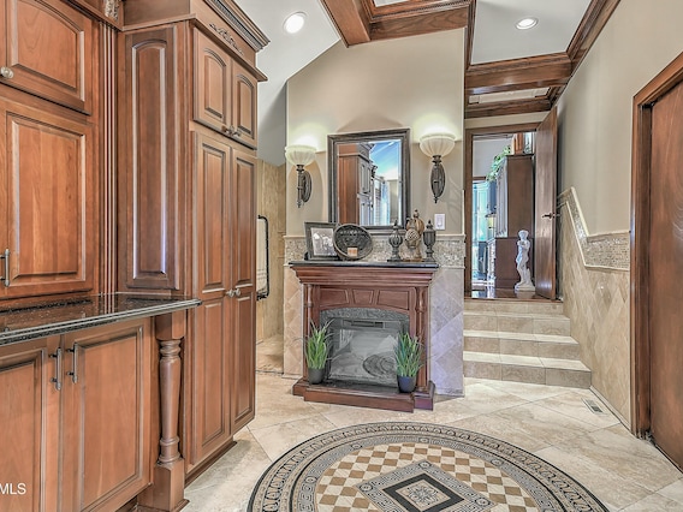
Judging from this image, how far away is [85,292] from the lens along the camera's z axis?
1720mm

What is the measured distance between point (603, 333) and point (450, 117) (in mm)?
2054

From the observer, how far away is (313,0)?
2742 mm

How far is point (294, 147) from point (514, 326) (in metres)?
2.71

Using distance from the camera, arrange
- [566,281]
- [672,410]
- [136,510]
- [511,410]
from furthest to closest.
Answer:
[566,281] > [511,410] > [672,410] > [136,510]

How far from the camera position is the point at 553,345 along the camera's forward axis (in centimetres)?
357

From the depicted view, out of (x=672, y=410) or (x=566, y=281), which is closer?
(x=672, y=410)

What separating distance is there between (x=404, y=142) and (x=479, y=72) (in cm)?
159

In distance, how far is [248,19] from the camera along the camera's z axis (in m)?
2.16

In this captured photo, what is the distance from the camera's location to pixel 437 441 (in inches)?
92.0

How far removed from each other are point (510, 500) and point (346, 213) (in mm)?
2339

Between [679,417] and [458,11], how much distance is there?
10.1 feet

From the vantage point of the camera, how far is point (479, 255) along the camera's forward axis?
915 cm

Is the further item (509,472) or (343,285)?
(343,285)

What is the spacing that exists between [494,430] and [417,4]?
316cm

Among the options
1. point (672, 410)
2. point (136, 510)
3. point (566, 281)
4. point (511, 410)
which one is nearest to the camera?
point (136, 510)

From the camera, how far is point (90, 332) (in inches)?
54.0

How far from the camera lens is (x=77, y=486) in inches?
52.8

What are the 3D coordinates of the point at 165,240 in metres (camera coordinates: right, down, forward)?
(-0.79, -0.07, 1.78)

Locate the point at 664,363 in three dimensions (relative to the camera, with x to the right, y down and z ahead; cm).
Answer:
(186, 62, 224)

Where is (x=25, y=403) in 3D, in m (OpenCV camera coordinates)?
(-0.92, 0.43, 1.17)

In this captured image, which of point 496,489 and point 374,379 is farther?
point 374,379

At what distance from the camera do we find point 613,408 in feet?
9.02
